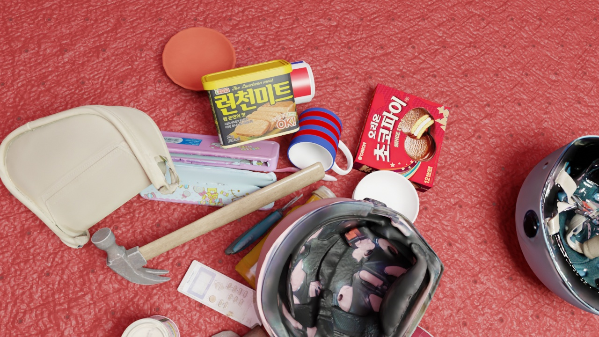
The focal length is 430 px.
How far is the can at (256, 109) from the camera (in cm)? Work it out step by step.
Edges: (204, 89), (292, 69)
Real size ≈ 13.7 cm
Size in pixels = √((292 − 204)² + (89 − 69)²) = 90 px
Distance = focal length × real size / size in pixels = 430 × 13.7 / 90 = 65.5 cm
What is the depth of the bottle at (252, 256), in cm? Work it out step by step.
Edges: (326, 186), (244, 279)
Real size ≈ 19.0 cm
Size in pixels = √((326 − 244)² + (279 − 186)²) = 124 px
Distance = focal length × real size / size in pixels = 430 × 19.0 / 124 = 65.9 cm
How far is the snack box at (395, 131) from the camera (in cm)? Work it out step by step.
Edges: (392, 88), (366, 172)
Real size ≈ 15.2 cm
Size in pixels = √((392 − 366)² + (172 − 88)²) = 88 px
Distance = focal length × real size / size in pixels = 430 × 15.2 / 88 = 74.3 cm
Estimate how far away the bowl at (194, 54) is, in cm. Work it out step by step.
Edges: (162, 59), (236, 59)
Real size ≈ 12.7 cm
Size in pixels = 236 − 162 = 74 px
Distance = focal length × real size / size in pixels = 430 × 12.7 / 74 = 73.8 cm
